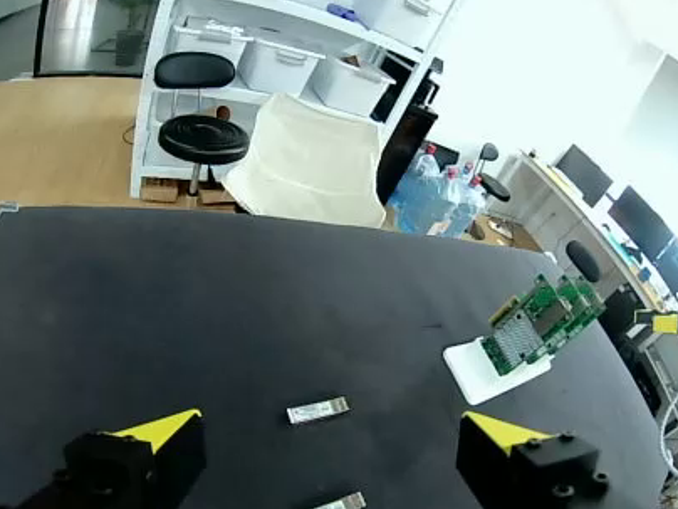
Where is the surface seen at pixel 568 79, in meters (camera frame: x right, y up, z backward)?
(1.946, 1.543, -2.283)

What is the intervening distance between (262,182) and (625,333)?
8.202 ft

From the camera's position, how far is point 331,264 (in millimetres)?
443

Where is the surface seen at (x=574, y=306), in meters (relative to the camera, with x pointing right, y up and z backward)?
(0.293, -0.057, -0.364)

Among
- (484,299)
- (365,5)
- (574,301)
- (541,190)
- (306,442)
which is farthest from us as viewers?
(541,190)

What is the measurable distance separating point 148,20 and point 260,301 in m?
3.150

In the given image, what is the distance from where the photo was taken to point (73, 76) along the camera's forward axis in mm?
2113

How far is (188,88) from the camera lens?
1.057 m

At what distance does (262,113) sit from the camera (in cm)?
123.8

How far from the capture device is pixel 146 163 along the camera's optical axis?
147.4 centimetres

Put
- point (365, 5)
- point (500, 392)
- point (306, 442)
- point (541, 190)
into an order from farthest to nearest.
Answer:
point (541, 190) > point (365, 5) > point (500, 392) > point (306, 442)

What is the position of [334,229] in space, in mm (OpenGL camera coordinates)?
(-6, 36, -505)

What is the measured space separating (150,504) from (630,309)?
278.4cm

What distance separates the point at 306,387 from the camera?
0.301 meters

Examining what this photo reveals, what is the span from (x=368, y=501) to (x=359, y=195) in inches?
45.32

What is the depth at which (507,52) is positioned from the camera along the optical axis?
2.052 metres

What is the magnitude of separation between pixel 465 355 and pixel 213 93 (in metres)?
1.286

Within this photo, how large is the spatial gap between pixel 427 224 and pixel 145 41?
276.7cm

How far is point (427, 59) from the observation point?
1.434 metres

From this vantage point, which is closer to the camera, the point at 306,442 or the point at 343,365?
the point at 306,442

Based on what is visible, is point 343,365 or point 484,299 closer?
point 343,365

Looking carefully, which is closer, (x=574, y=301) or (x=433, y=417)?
(x=433, y=417)

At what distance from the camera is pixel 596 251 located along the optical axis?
259.5 cm
